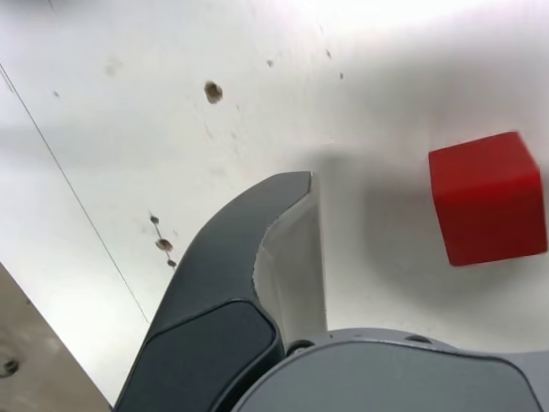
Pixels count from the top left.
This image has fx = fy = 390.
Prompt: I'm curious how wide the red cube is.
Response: 0.040 m.

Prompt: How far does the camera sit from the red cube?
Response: 0.152 m.

